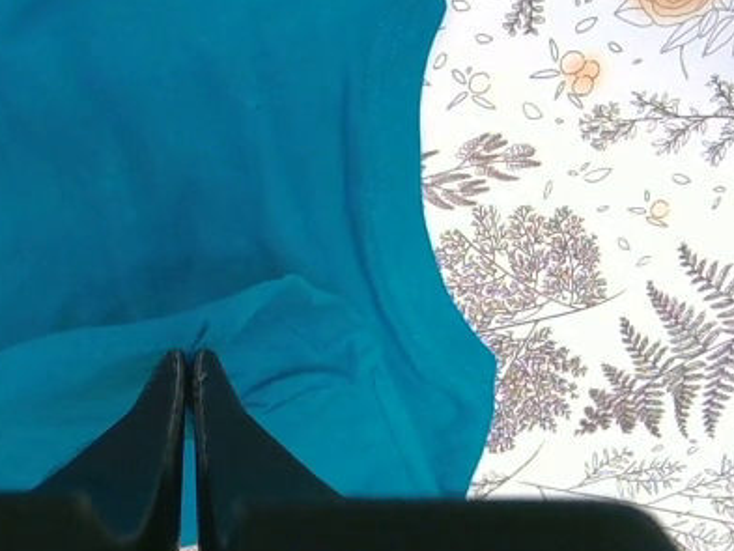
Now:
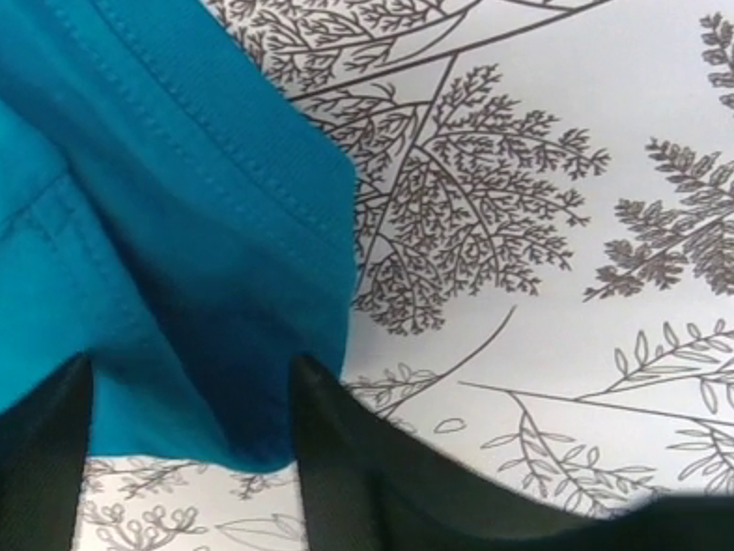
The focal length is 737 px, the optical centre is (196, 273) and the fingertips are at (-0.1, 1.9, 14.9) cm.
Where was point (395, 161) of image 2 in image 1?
[507, 364]
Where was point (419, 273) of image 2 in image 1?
[508, 419]
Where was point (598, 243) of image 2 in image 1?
[581, 407]
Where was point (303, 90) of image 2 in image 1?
[477, 329]
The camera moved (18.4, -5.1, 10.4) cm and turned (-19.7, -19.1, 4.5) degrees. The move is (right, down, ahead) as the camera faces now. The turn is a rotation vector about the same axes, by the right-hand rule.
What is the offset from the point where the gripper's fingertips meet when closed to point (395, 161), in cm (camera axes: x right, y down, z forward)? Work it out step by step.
Match in image 1: (507, 364)
Lens distortion: small
Without the rotation = (507, 364) rotated by (19.7, 19.1, -4.5) degrees = (872, 52)
Parallax in x = 872 - 395 = 477 px
Pixels from centre = 872 - 196 = 676 px
Depth = (focal length · move right - pixels from centre · move ahead) / parallax = (737 · 18.4 - 676 · 10.4) / 477 = (13560.8 - 7030.4) / 477 = 6530.4 / 477 = 13.7 cm
Right of the camera = (x - centre x) · depth / focal length = (395 - 196) · 13.7 / 737 = 3.7 cm
Down from the camera = (y - centre y) · depth / focal length = (161 - 273) · 13.7 / 737 = -2.1 cm
From the fingertips = (right, down, depth) - fingertips = (3.7, -2.1, 13.7) - (-0.1, 1.9, 14.9) = (3.8, -4.0, -1.2) cm
Between the fingers? no
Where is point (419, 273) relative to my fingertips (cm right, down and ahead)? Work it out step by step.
Match in image 1: (508, 419)
Lens distortion: small
Without the rotation = (508, 419) rotated by (19.7, 19.1, -4.5) degrees = (863, 122)
Parallax in x = 863 - 419 = 444 px
Pixels from centre = 863 - 196 = 667 px
Depth = (focal length · move right - pixels from centre · move ahead) / parallax = (737 · 18.4 - 667 · 10.4) / 444 = (13560.8 - 6936.8) / 444 = 6624 / 444 = 14.9 cm
Right of the camera = (x - centre x) · depth / focal length = (419 - 196) · 14.9 / 737 = 4.5 cm
Down from the camera = (y - centre y) · depth / focal length = (273 - 273) · 14.9 / 737 = 0.0 cm
From the fingertips = (right, down, depth) - fingertips = (4.5, 0.0, 14.9) - (-0.1, 1.9, 14.9) = (4.6, -1.9, 0.0) cm
Between the fingers? no
